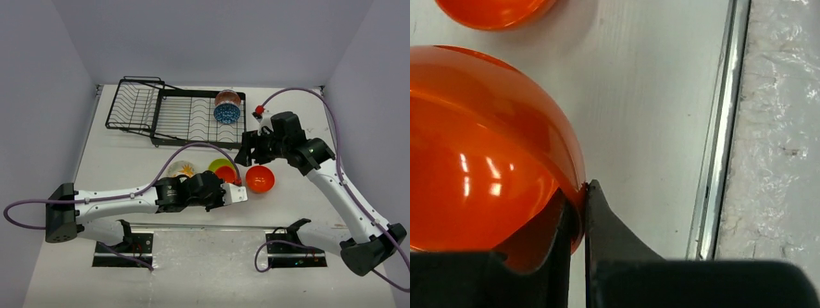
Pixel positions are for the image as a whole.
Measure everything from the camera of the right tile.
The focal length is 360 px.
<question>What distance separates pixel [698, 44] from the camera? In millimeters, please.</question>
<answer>278 mm.</answer>
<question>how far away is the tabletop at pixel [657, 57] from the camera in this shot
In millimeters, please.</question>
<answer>About 283 mm from the camera.</answer>
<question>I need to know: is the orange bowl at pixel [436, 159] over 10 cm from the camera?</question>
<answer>Yes</answer>
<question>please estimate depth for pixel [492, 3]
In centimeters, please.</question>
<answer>Looks like 27.0 cm.</answer>
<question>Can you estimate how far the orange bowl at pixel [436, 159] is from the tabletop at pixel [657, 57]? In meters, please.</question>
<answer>roughly 0.183 m</answer>
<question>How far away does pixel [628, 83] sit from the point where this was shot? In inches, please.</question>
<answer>The depth is 11.3 in.</answer>
